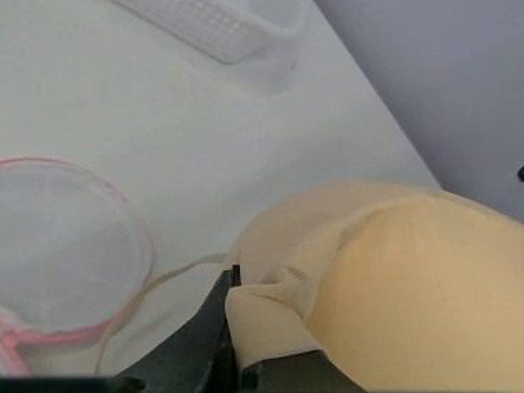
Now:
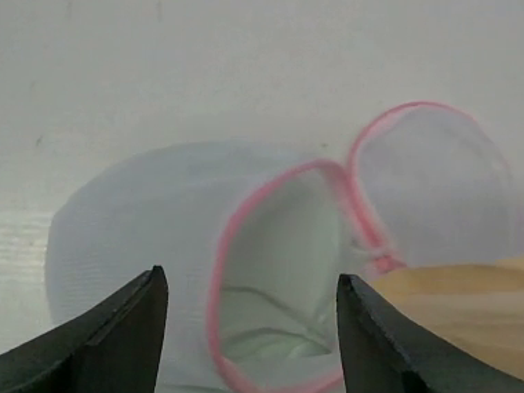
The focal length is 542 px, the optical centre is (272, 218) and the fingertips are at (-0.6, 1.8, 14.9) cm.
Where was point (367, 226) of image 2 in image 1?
out of view
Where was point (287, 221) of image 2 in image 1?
out of view
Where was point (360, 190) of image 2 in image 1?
out of view
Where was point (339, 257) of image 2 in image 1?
out of view
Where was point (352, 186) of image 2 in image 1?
out of view
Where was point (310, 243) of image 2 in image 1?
out of view
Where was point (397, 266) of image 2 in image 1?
[27, 335]
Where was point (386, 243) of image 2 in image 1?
[4, 320]
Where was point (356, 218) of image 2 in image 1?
out of view
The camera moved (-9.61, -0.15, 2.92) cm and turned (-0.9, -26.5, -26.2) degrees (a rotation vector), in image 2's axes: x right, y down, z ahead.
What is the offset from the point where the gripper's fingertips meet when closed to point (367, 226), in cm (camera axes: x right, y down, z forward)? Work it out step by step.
In image 1: out of view, so can't triangulate
Depth: about 37.8 cm
Right of the camera = (x - centre x) * depth / focal length = (367 - 272) * 37.8 / 542 = 6.6 cm
Down from the camera = (y - centre y) * depth / focal length = (226 - 218) * 37.8 / 542 = 0.6 cm
From the fingertips = (right, down, depth) - fingertips = (6.6, 0.6, 37.8) - (-0.6, 1.8, 14.9) = (7.2, -1.2, 22.9) cm
Between the fingers? no
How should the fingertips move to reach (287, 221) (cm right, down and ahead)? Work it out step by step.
In image 1: out of view, so can't triangulate
Depth: about 33.1 cm
Right of the camera = (x - centre x) * depth / focal length = (287 - 272) * 33.1 / 542 = 0.9 cm
Down from the camera = (y - centre y) * depth / focal length = (221 - 218) * 33.1 / 542 = 0.2 cm
From the fingertips = (right, down, depth) - fingertips = (0.9, 0.2, 33.1) - (-0.6, 1.8, 14.9) = (1.5, -1.6, 18.2) cm
Between the fingers? no
